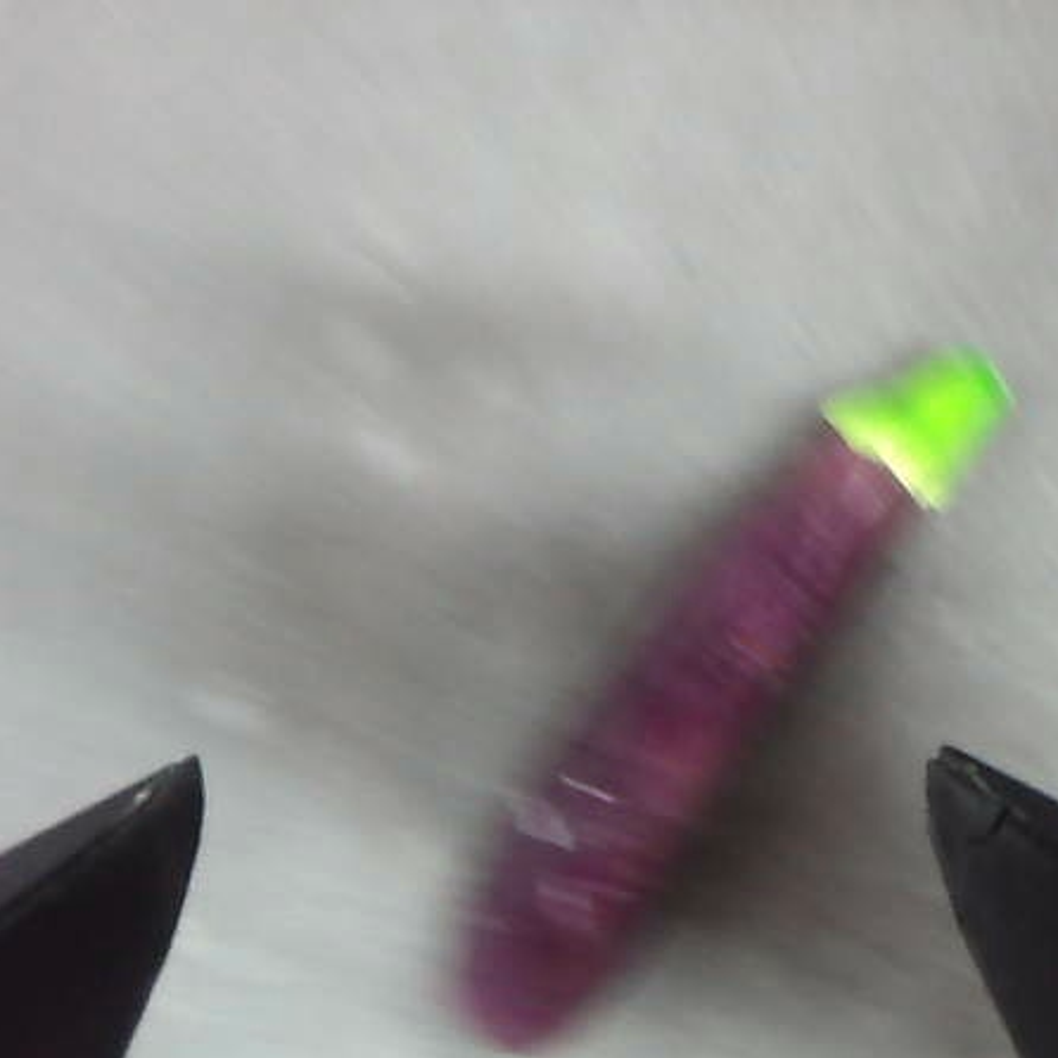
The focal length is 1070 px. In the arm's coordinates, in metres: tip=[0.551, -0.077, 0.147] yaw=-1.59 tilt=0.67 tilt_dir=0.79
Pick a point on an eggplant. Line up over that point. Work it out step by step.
Eggplant: pixel (705, 689)
Going straight down, the gripper lands at: (853, 731)
Gap right in the picture ≈ -0.021 m
Gap up in the picture ≈ 0.010 m
Picture right, in the arm's axes = (cos(yaw), sin(yaw)) = (cos(-1.59), sin(-1.59)) = (-0.019, -1.000)
Picture up, in the arm's axes = (-sin(yaw), cos(yaw)) = (1.000, -0.019)
Move = gap right · picture right + gap up · picture up = -0.021 · (-0.019, -1.000) + 0.010 · (1.000, -0.019) = (0.010, 0.021) m
Target = tip + move = (0.551, -0.077) + (0.010, 0.021) = (0.561, -0.056) m
Length of the move = √(0.010² + 0.021²) = 0.023 m
Lined up before moving (within 0.02 m)? 0.023 ≥ 0.02, so no
